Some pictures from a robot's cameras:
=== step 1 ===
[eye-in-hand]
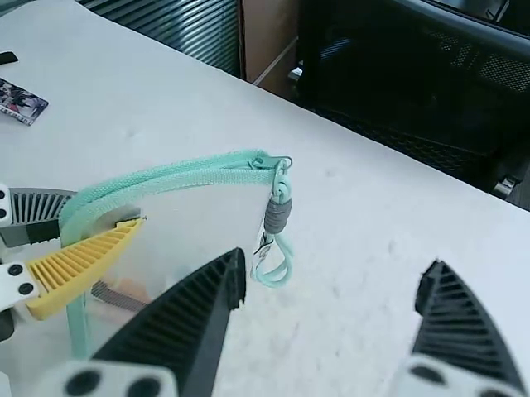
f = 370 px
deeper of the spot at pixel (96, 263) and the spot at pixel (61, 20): spot at pixel (61, 20)
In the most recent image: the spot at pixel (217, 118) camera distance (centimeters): 57.3
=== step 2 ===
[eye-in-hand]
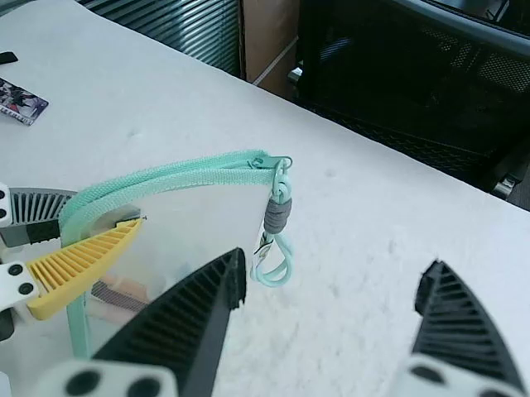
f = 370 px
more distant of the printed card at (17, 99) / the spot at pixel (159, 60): spot at pixel (159, 60)
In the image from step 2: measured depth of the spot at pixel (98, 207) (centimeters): 21.1
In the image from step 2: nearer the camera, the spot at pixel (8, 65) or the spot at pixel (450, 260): spot at pixel (450, 260)
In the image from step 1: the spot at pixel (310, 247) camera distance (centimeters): 44.5
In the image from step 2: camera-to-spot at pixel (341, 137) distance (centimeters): 57.6
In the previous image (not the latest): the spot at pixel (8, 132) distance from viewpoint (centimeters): 49.8
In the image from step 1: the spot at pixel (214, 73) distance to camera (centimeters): 64.0
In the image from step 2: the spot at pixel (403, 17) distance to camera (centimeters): 54.0
